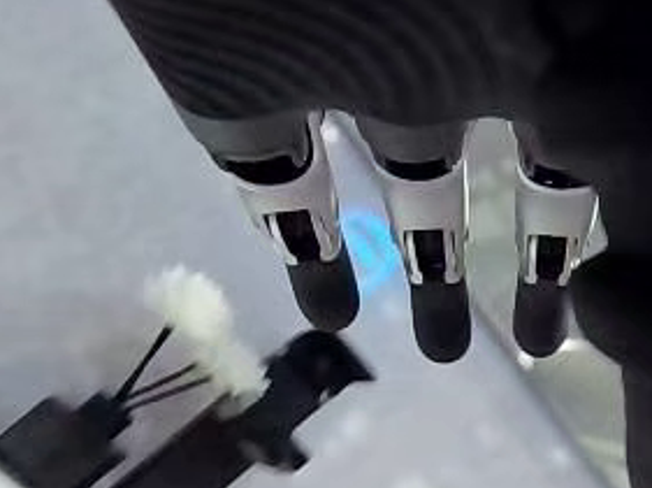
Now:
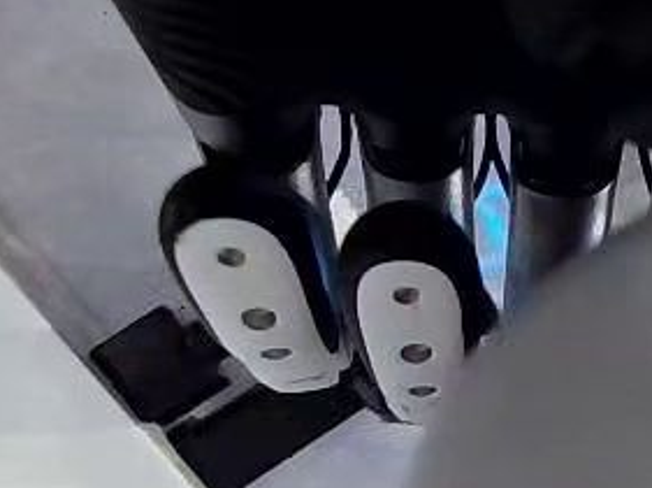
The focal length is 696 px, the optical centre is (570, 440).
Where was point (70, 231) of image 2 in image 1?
out of view
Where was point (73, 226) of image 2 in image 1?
out of view
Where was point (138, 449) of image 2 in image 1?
out of view
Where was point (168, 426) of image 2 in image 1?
out of view
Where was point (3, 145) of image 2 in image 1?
out of view
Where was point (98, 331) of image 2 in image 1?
out of view
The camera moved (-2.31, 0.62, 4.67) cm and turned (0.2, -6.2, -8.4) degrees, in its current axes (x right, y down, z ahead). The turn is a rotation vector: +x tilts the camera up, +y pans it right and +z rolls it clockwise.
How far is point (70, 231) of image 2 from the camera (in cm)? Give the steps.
In image 1: out of view, so can't triangulate
Depth by eye ≈ 33.5 cm
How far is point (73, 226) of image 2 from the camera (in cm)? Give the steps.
In image 1: out of view, so can't triangulate
Depth by eye ≈ 33.5 cm
